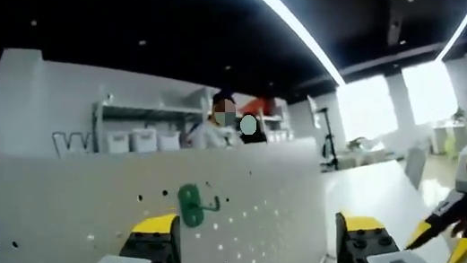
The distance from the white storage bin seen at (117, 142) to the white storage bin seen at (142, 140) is 28 cm.
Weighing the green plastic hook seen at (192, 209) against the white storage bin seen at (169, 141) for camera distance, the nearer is the green plastic hook.
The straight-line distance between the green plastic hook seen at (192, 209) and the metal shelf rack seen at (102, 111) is 218 cm.
